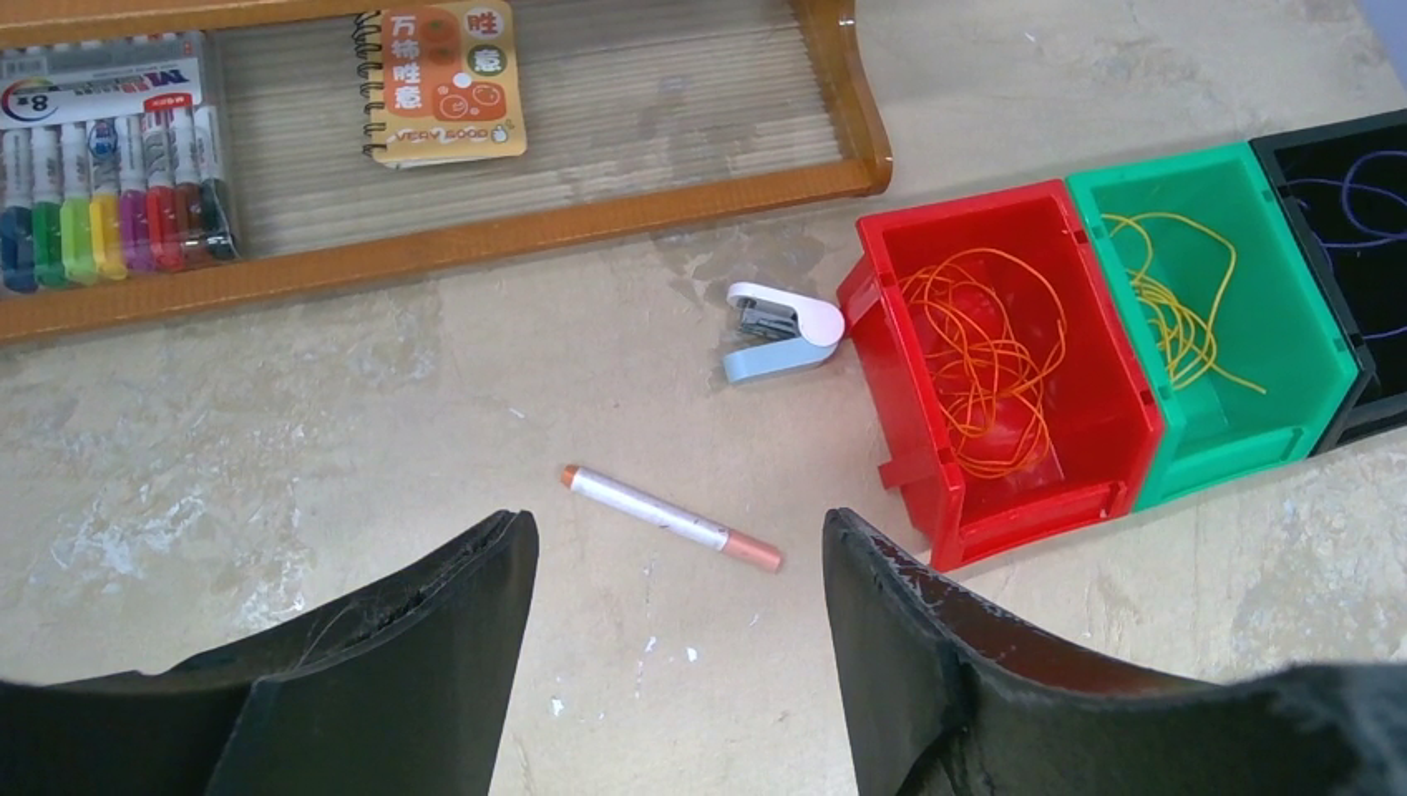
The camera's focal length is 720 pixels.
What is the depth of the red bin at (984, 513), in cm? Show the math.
Actual size ≈ 18.2 cm
Edge pixels: (943, 203), (1049, 536)
Size in the image = sqrt((1049 - 943)^2 + (536 - 203)^2) = 349 px
Distance = focal length * actual size / size in the image = 720 * 18.2 / 349 = 37.5 cm
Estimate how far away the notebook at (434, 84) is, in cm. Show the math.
Actual size ≈ 8.3 cm
Edge pixels: (361, 92), (516, 76)
Size in the image = sqrt((516 - 361)^2 + (92 - 76)^2) = 156 px
Distance = focal length * actual size / size in the image = 720 * 8.3 / 156 = 38.3 cm
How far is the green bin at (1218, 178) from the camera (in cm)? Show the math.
Actual size ≈ 18.1 cm
Edge pixels: (1187, 154), (1252, 471)
Size in the image = sqrt((1252 - 1187)^2 + (471 - 154)^2) = 324 px
Distance = focal length * actual size / size in the image = 720 * 18.1 / 324 = 40.2 cm
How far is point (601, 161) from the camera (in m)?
0.426
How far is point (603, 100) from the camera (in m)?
0.435
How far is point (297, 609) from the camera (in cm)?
34.8
